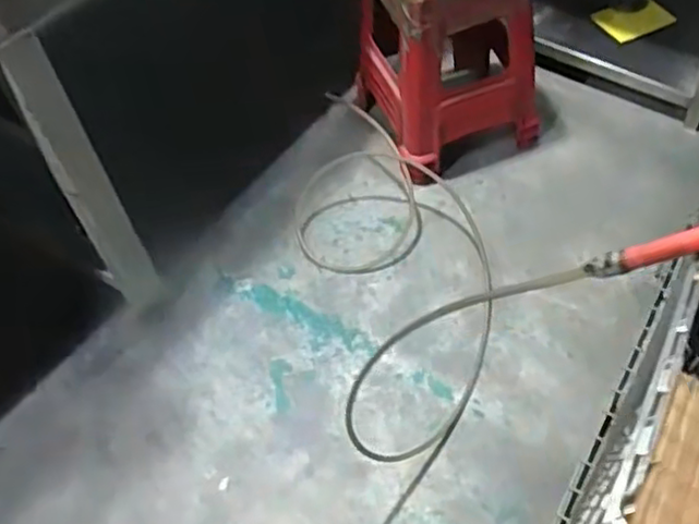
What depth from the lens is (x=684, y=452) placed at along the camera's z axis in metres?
1.090

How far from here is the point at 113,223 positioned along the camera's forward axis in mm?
1413

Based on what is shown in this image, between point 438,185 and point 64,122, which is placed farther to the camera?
point 438,185

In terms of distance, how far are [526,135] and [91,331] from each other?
1050 millimetres

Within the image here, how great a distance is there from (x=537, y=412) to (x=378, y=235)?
1.742 feet

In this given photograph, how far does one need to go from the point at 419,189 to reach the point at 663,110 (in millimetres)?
703

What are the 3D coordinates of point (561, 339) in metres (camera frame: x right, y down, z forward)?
(0.467, 0.172, 1.554)

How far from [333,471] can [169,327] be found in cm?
43.4

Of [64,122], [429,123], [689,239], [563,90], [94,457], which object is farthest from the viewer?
[563,90]

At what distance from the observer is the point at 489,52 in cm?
188.8

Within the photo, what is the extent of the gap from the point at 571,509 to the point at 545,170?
86.1 centimetres

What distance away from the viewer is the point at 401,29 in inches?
57.77

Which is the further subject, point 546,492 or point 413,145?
point 413,145

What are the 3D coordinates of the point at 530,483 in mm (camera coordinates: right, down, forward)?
(334, 408, 1314)

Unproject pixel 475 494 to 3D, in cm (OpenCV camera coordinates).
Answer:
(23.3, 42.3, 131.8)

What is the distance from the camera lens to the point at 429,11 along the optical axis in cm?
141.5

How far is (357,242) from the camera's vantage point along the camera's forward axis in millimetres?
1649

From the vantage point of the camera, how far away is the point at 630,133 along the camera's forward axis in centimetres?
170.8

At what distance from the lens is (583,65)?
71.45 inches

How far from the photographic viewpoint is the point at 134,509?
136.4 centimetres

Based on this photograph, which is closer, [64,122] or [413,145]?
[64,122]

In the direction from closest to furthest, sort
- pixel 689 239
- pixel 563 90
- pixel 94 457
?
1. pixel 689 239
2. pixel 94 457
3. pixel 563 90

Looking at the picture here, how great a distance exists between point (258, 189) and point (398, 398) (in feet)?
2.071
